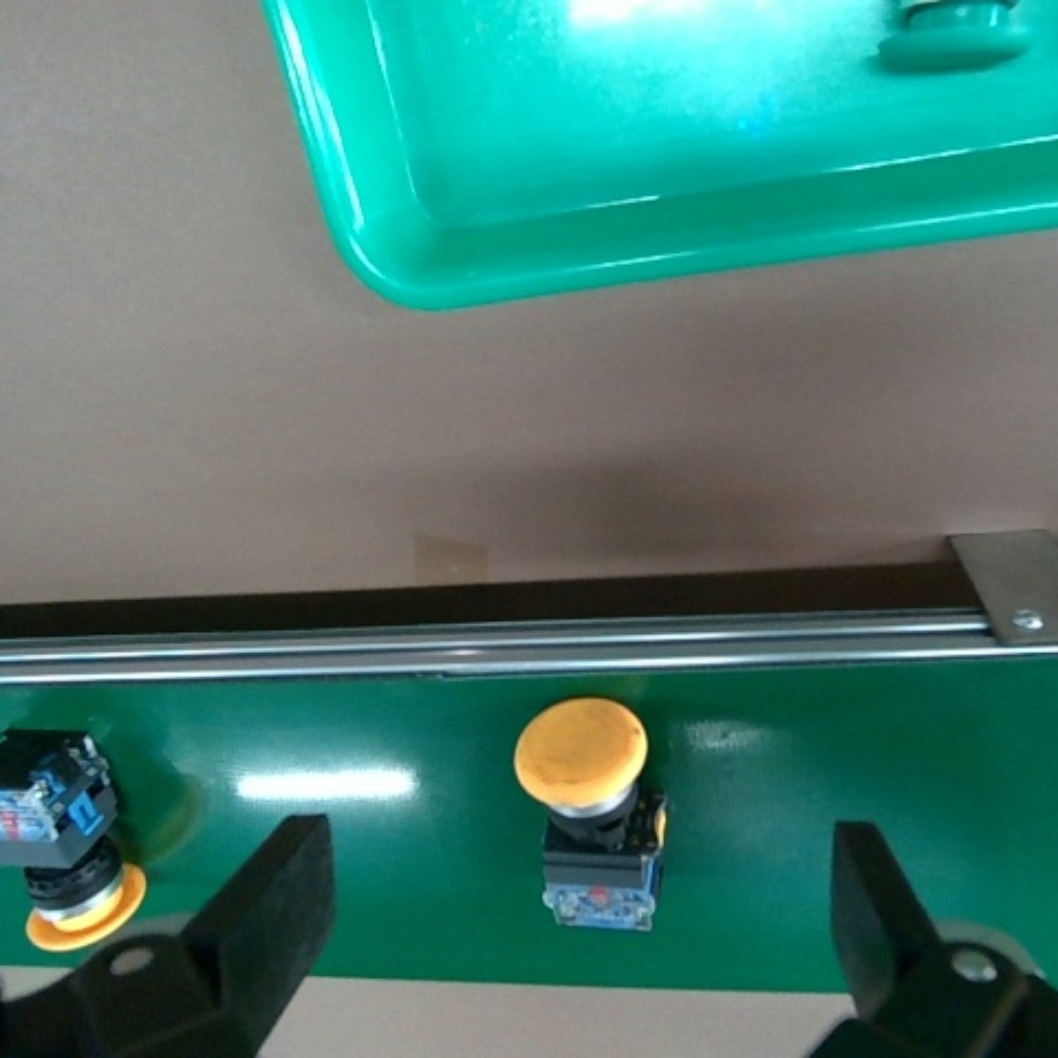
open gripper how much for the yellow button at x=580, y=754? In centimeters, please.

4

